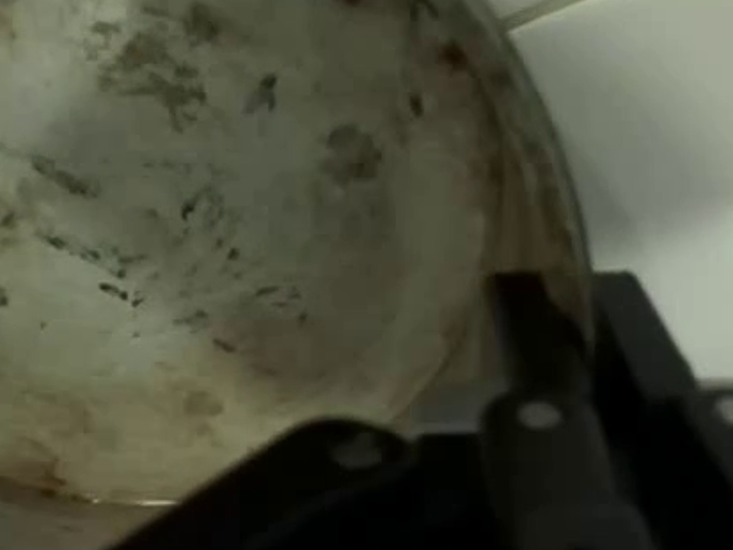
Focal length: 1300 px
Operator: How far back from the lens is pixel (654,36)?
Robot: 8.0 inches
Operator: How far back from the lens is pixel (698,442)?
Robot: 5.0 inches
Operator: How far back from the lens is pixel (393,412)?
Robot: 9.0 inches
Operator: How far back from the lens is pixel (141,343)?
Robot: 9.0 inches
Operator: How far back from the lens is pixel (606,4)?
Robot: 7.9 inches
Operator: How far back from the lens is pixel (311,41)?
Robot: 7.8 inches
